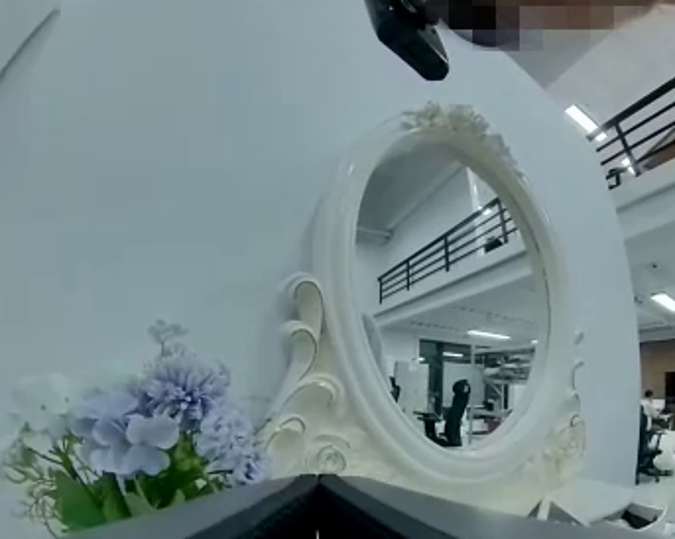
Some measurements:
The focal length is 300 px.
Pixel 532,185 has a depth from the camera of 61.6 centimetres.
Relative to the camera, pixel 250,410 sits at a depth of 33.6 centimetres.
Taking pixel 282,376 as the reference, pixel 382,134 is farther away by 15.3 centimetres.
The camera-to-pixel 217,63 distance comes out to 51.4 centimetres.
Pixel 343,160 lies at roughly 48.3 centimetres from the camera.
